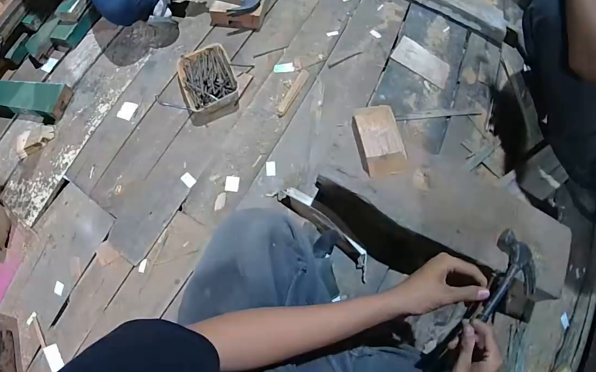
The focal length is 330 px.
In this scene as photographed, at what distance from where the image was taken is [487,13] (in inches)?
32.50

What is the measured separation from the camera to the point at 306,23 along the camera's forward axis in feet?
2.779

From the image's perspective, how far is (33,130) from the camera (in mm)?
723

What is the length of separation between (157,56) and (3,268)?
29.76 inches

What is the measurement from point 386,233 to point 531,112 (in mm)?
630

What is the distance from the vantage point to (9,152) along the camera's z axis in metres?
0.714

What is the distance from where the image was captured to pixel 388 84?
0.784m

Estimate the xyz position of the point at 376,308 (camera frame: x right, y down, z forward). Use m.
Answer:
(0.096, 0.141, 0.362)

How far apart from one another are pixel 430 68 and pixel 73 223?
0.987 meters

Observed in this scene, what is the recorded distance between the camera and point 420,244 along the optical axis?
556 millimetres

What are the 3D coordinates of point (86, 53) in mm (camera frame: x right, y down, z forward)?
(-660, -415, 834)

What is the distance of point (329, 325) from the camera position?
349 mm

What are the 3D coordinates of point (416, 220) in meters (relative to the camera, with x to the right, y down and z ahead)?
(0.199, 0.061, 0.532)

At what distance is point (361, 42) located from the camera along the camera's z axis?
0.825 metres

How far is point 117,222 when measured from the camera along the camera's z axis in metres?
0.661

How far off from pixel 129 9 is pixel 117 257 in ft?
1.981

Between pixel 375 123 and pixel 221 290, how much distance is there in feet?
1.189
